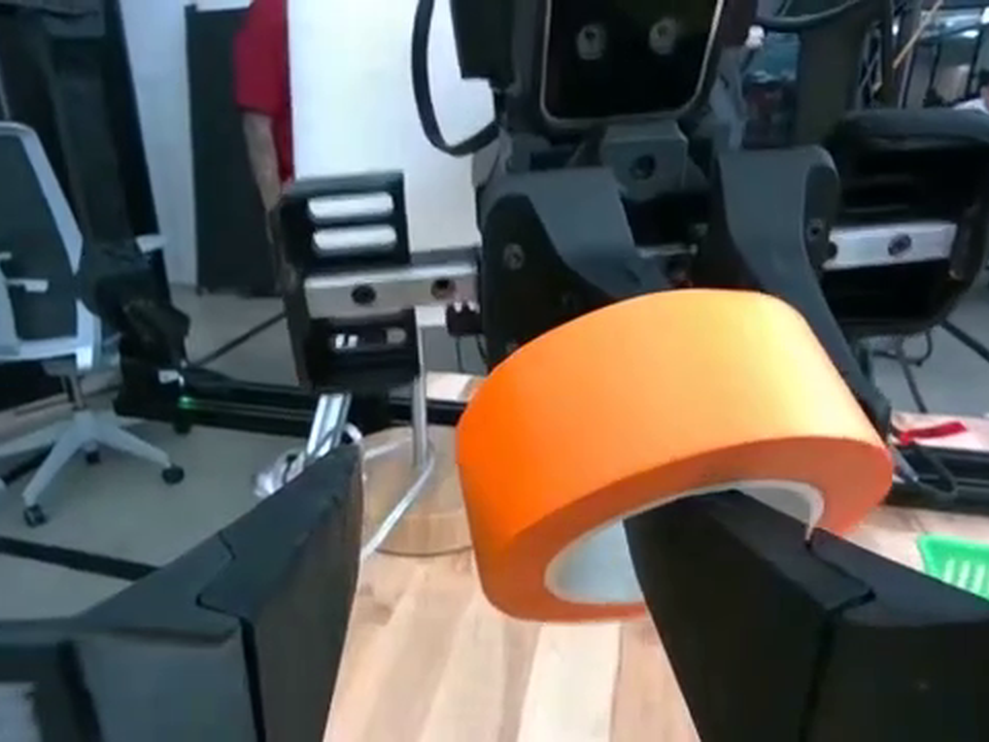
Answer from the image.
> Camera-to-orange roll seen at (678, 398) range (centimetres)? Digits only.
8
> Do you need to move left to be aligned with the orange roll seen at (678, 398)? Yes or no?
No.
